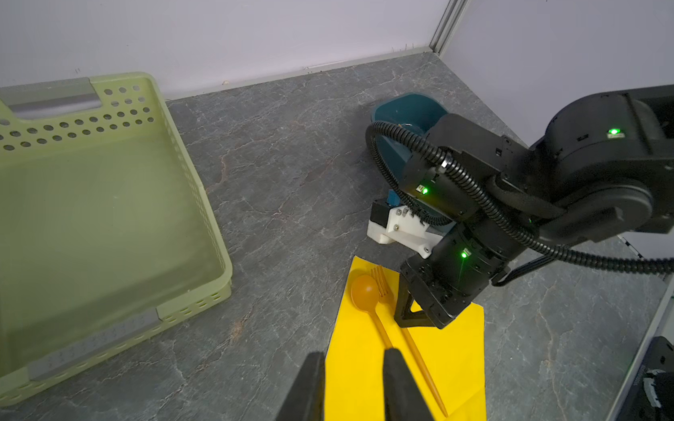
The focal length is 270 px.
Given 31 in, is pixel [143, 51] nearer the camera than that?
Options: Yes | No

Yes

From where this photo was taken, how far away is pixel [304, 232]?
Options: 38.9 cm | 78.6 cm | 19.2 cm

38.9 cm

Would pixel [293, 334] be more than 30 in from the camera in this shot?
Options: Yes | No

No

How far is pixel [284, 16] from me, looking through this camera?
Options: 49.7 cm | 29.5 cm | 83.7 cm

49.7 cm

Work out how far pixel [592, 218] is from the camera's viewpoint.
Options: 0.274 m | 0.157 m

0.157 m

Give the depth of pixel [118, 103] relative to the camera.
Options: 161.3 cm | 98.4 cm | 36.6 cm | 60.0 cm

36.6 cm

